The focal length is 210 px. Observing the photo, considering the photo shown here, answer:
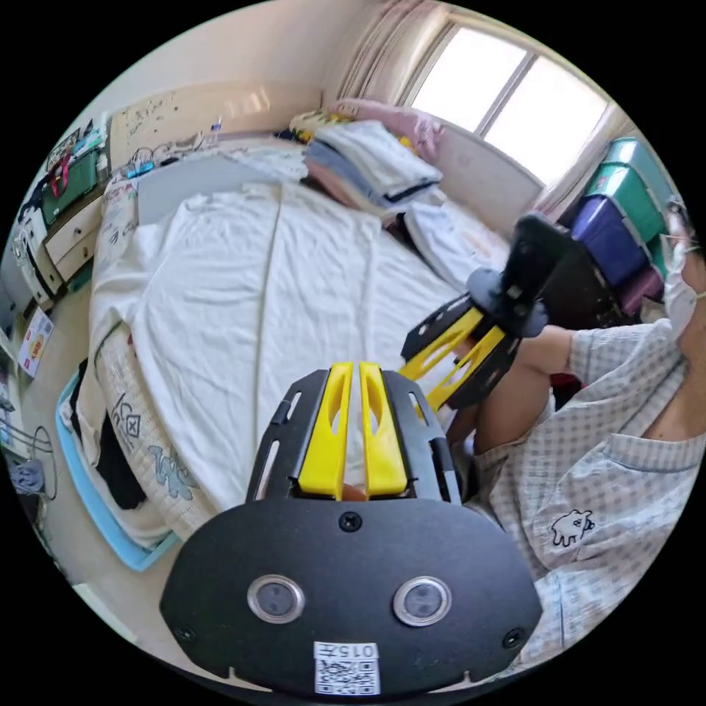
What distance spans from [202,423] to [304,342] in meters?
0.20

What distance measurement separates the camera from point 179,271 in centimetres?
32.1

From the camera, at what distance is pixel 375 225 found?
0.57m

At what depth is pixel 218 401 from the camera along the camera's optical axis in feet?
0.81

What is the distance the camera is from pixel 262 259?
0.39m

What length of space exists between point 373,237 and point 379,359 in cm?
39.7

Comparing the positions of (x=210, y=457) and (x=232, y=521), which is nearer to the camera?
(x=232, y=521)

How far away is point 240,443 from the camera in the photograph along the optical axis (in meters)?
0.23

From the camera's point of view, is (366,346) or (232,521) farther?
(366,346)

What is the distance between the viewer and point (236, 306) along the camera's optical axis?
32.5 centimetres

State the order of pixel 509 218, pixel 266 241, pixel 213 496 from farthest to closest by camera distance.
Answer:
1. pixel 509 218
2. pixel 266 241
3. pixel 213 496

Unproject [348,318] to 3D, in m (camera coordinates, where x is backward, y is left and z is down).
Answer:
(-0.377, 0.011, -0.075)

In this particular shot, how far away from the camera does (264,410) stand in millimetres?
259

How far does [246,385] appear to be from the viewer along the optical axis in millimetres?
271

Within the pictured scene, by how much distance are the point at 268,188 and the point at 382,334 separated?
700 mm

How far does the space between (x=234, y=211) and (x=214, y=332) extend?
1.474ft

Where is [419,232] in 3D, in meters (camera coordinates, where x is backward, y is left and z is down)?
(-0.574, -0.209, -0.408)

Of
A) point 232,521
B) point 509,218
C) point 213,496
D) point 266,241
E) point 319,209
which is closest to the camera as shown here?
point 232,521

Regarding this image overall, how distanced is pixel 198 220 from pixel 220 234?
0.14 meters

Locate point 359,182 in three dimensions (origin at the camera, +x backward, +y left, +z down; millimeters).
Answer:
(-585, -16, -639)

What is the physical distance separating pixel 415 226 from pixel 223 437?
73.2 cm

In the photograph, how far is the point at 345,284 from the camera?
1.367ft
